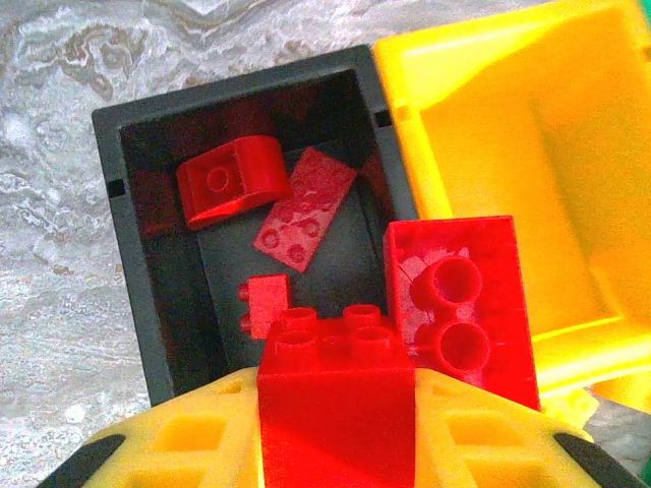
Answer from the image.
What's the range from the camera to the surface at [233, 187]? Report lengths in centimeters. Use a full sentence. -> The surface at [233, 187] is at a depth of 20.8 centimetres.
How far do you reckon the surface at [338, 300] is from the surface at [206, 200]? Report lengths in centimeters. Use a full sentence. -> The vector from the surface at [338, 300] to the surface at [206, 200] has a length of 9.2 centimetres.
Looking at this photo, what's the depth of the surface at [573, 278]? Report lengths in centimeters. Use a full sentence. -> The distance between the lens and the surface at [573, 278] is 23.6 centimetres.
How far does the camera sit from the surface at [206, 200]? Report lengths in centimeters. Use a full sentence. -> The surface at [206, 200] lies at roughly 21.2 centimetres from the camera.
